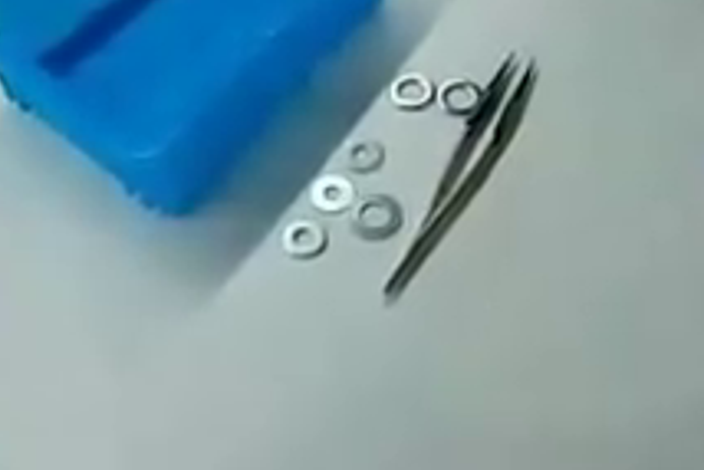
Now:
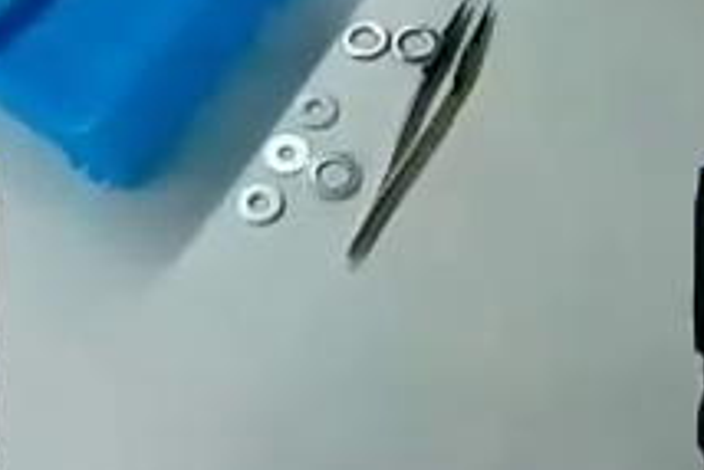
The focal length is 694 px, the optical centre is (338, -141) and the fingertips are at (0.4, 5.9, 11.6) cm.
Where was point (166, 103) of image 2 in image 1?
[219, 138]
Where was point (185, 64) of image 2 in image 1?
[238, 102]
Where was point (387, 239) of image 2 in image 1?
[424, 277]
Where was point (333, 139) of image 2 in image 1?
[377, 182]
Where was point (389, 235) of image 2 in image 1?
[426, 273]
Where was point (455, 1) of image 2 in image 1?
[499, 59]
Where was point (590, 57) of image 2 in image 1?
[628, 113]
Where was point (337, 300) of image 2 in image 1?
[372, 333]
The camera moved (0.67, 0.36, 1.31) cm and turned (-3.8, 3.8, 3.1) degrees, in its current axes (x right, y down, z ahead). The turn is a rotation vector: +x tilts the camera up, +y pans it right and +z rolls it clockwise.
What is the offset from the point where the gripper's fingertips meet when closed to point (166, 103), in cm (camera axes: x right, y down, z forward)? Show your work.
Match in image 1: (219, 138)
Lens distortion: too large to triangulate
Estimated depth ≈ 22.0 cm
Right of the camera ≈ -5.8 cm
Down from the camera ≈ 8.3 cm
From the fingertips = (right, down, depth) − fingertips = (-5.8, 8.3, 22.0) − (0.4, 5.9, 11.6) = (-6.2, 2.4, 10.4) cm
If I closed now, would that point be between the fingertips? no
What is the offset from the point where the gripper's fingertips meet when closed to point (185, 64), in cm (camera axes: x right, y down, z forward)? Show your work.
Match in image 1: (238, 102)
Lens distortion: too large to triangulate
Estimated depth ≈ 22.5 cm
Right of the camera ≈ -5.2 cm
Down from the camera ≈ 7.0 cm
From the fingertips = (right, down, depth) − fingertips = (-5.2, 7.0, 22.5) − (0.4, 5.9, 11.6) = (-5.6, 1.1, 10.9) cm
If I closed now, would that point be between the fingertips? no
